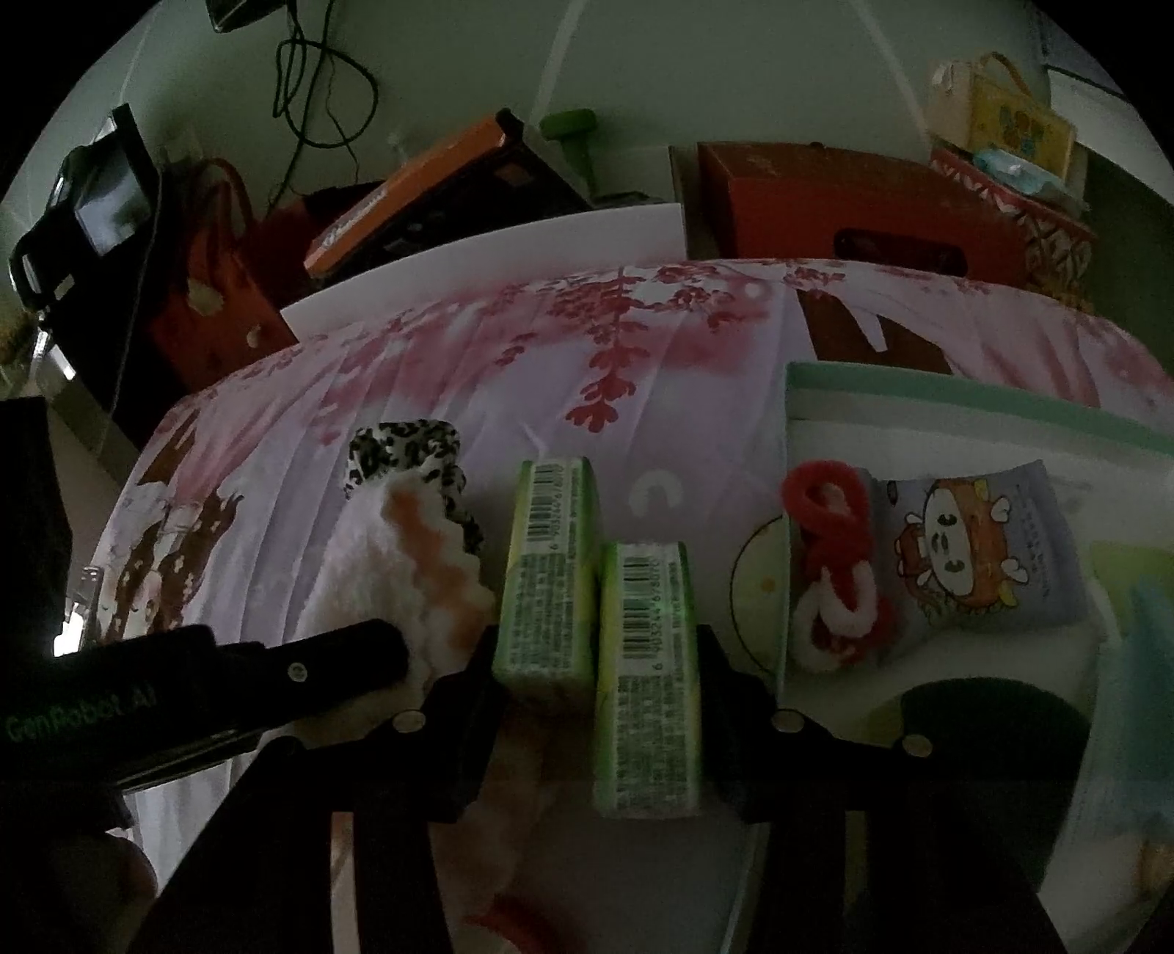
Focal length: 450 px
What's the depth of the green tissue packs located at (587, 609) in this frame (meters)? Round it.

0.10 m.

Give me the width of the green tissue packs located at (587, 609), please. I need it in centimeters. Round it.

Something like 2 cm.

